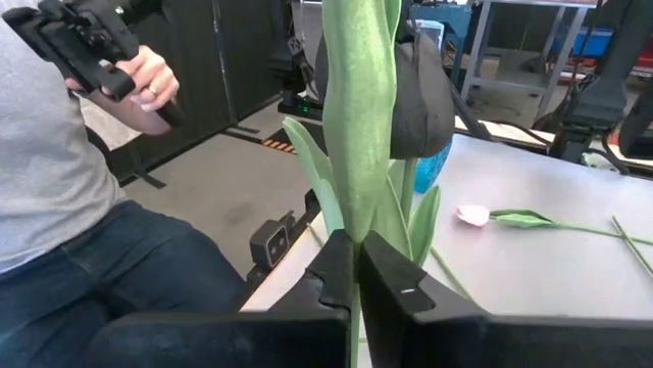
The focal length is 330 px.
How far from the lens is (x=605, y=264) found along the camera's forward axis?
43.6 cm

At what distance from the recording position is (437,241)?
46.8 cm

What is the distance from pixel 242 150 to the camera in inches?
91.21

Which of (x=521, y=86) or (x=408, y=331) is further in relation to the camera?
(x=521, y=86)

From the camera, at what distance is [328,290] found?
0.214ft

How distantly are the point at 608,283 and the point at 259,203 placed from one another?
5.231 feet

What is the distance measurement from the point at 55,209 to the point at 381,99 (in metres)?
0.71

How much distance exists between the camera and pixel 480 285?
1.333 feet

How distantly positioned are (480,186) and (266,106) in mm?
2622

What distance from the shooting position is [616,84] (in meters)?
0.52

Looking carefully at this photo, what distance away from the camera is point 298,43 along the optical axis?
2.458ft

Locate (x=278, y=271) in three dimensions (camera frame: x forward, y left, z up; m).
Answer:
(0.420, 0.064, -0.109)

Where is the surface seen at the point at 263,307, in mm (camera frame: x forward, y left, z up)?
(376, 74, -139)

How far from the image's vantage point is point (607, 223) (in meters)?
0.50

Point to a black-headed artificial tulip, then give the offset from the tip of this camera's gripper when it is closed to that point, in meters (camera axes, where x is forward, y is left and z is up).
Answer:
(423, 97), offset (0.004, -0.022, 0.049)

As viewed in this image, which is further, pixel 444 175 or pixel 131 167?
pixel 131 167

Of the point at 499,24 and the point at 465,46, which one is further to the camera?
the point at 499,24

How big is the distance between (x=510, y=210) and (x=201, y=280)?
0.57 m
